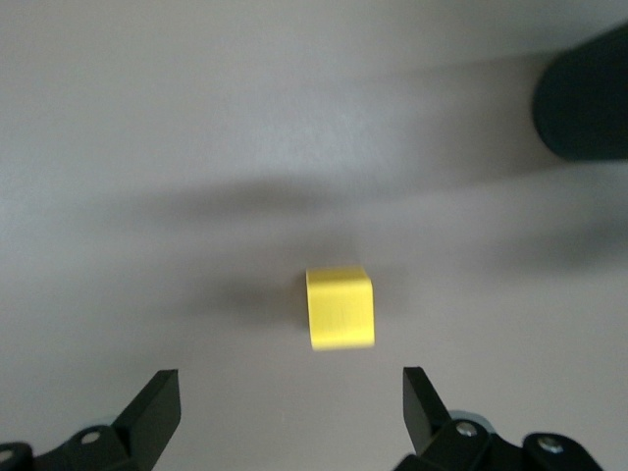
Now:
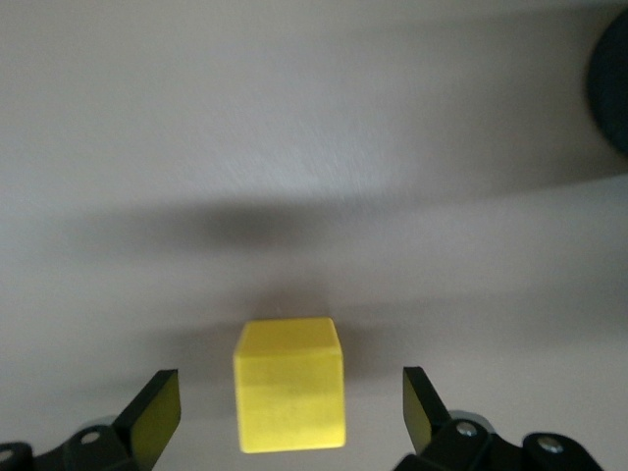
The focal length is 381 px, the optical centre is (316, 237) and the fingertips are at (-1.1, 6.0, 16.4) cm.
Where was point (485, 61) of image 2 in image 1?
[457, 94]
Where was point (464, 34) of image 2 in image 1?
[442, 77]
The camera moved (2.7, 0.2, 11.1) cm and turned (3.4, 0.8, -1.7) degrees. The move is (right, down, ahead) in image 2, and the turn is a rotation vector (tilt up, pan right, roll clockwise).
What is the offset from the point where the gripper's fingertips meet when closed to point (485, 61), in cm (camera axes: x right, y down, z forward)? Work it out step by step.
In image 1: (457, 94)
Lens distortion: small
Corrected for the turn = (457, 94) rotated by (-3.4, -0.8, 1.7) degrees = (452, 124)
Disparity in y = 124 − 61 = 63 px
Pixels from centre = 124 − 237 = -113 px
Depth = (focal length × move down − pixels from centre × move ahead) ÷ disparity = (381 × 0.2 − (-113) × 11.1) ÷ 63 = (76.2 − (-1254.3)) ÷ 63 = 1330.5 ÷ 63 = 21.1 cm
Right of the camera ≈ 9.5 cm
Down from the camera ≈ -9.9 cm
From the fingertips = (right, down, depth) − fingertips = (9.5, -9.9, 21.1) − (-1.1, 6.0, 16.4) = (10.6, -15.9, 4.7) cm
If I closed now, would that point be between the fingertips? no
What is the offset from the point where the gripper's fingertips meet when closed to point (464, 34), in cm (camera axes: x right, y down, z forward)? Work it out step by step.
In image 1: (442, 77)
Lens distortion: small
Corrected for the turn = (442, 77) rotated by (-3.4, -0.8, 1.7) degrees = (438, 107)
Disparity in y = 107 − 34 = 73 px
Pixels from centre = 107 − 237 = -130 px
Depth = (focal length × move down − pixels from centre × move ahead) ÷ disparity = (381 × 0.2 − (-130) × 11.1) ÷ 73 = (76.2 − (-1443)) ÷ 73 = 1519.2 ÷ 73 = 20.8 cm
Right of the camera ≈ 8.2 cm
Down from the camera ≈ -11.2 cm
From the fingertips = (right, down, depth) − fingertips = (8.2, -11.2, 20.8) − (-1.1, 6.0, 16.4) = (9.3, -17.2, 4.4) cm
If I closed now, would that point be between the fingertips? no
